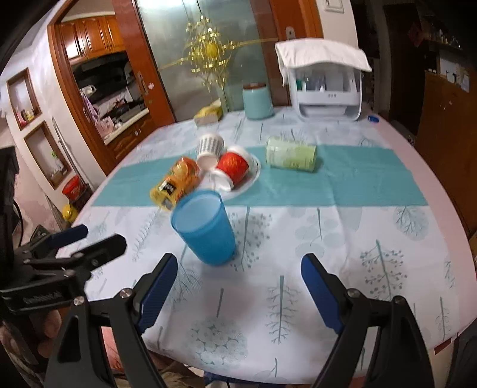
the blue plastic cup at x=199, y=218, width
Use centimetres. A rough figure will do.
Around 6 cm.

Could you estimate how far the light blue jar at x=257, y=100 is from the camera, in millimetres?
Around 580 mm.

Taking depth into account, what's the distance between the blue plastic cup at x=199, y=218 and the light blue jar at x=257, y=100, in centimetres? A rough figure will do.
Around 55 cm.

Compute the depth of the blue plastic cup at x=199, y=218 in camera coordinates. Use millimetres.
Around 212 mm.

